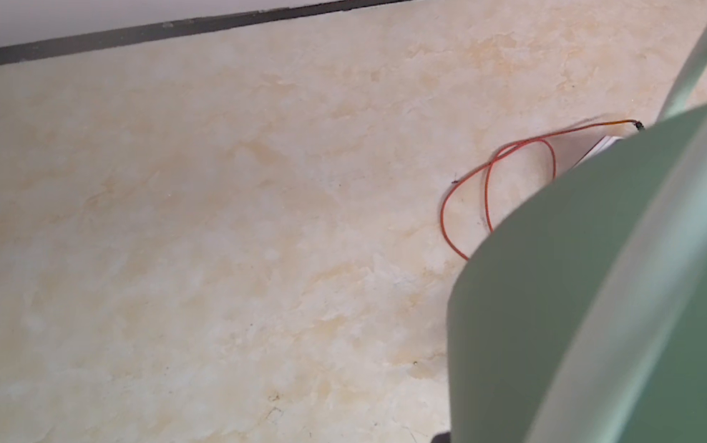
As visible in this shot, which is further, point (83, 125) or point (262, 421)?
point (83, 125)

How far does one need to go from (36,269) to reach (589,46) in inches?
28.69

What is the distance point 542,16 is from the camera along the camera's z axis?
67.0 cm

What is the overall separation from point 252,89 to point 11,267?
304 millimetres

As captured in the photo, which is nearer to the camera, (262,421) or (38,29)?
(262,421)

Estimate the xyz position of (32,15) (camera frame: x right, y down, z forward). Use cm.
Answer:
(-38.4, -24.4, 69.2)

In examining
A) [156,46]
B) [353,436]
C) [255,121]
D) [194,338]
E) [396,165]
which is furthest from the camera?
[156,46]

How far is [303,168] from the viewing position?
61.2 cm

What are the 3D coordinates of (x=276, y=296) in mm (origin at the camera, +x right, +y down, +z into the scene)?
(-74, 73, 558)

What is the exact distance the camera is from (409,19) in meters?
0.686

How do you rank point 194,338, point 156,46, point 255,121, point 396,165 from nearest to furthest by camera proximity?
1. point 194,338
2. point 396,165
3. point 255,121
4. point 156,46

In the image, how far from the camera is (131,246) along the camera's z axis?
59.4cm

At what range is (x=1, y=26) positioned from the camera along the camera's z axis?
0.702 metres

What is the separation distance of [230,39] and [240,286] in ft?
1.070

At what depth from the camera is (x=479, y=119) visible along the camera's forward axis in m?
0.615

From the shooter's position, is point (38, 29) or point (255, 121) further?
point (38, 29)

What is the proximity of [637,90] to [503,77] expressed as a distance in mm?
198

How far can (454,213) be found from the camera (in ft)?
1.875

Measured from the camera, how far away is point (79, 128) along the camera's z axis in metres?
0.657

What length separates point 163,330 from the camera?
21.93 inches

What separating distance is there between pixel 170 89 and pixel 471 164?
1.285 feet

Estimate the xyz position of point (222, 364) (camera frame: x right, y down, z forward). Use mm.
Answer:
(-121, 131, 537)

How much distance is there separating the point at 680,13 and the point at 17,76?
3.043 ft
